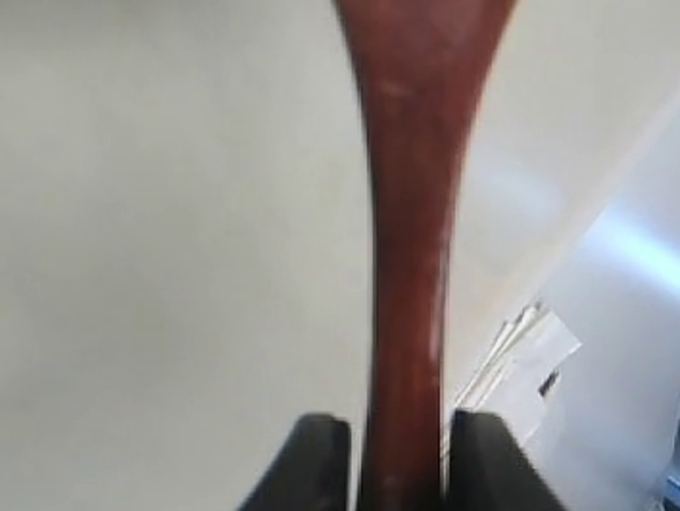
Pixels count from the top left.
If I'm looking through this camera, how far away is the spoon at pixel column 410, row 193? Answer in cm. Round it. Digits only.
Answer:
9
What's the distance to the surface at column 390, row 187 from the camera position? Answer in cm. Round it. Digits only.
Answer:
9
Could you estimate how far the surface at column 214, row 463 is from the camera? Answer in cm. Round it. Digits only.
Answer:
36
Which is the far one, the surface at column 638, row 208 or the surface at column 139, row 112?
Answer:
surface at column 638, row 208
Which is closer to the camera if you compare the surface at column 623, row 469 and the surface at column 292, row 31?
Answer:
surface at column 292, row 31
Please compute the straight-line distance between the spoon at pixel column 410, row 193 and the surface at column 623, row 469. Answer in cm. Round it. Digits only.
Answer:
136
